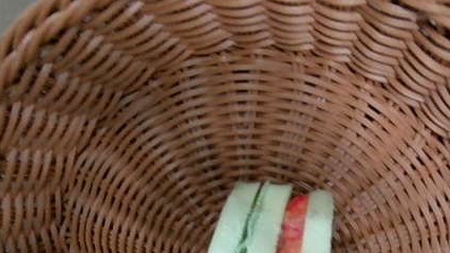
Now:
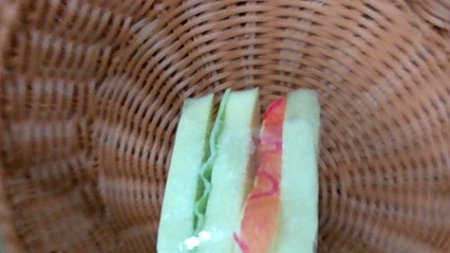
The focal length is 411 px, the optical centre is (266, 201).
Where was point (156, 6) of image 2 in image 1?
[151, 83]
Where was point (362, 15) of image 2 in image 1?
[365, 115]
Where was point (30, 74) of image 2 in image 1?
[4, 145]
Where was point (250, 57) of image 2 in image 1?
[247, 147]
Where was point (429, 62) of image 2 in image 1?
[427, 165]
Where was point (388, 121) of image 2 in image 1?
[382, 218]
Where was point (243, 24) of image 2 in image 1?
[242, 113]
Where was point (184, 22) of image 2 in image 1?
[179, 103]
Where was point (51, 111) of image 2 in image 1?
[23, 182]
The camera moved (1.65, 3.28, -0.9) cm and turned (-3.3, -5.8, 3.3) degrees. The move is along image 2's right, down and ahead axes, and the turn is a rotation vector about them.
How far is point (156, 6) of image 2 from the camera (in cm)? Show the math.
Match in image 1: (151, 83)
Lens distortion: small
Without the rotation = (151, 83) rotated by (3.3, 5.8, -3.3) degrees = (186, 66)
Parallax in y = 66 − 6 = 60 px
Pixels from centre = 66 − 201 = -135 px
Depth = (focal length × move down − pixels from centre × move ahead) / parallax = (411 × 3.28 − (-135) × (-0.9)) / 60 = (1348.08 − 121.5) / 60 = 1226.58 / 60 = 20.4 cm
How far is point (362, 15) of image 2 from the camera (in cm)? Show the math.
Match in image 1: (365, 115)
Lens distortion: small
Without the rotation = (365, 115) rotated by (3.3, 5.8, -3.3) degrees = (406, 80)
Parallax in y = 80 − 15 = 65 px
Pixels from centre = 80 − 201 = -121 px
Depth = (focal length × move down − pixels from centre × move ahead) / parallax = (411 × 3.28 − (-121) × (-0.9)) / 65 = (1348.08 − 108.9) / 65 = 1239.18 / 65 = 19.1 cm
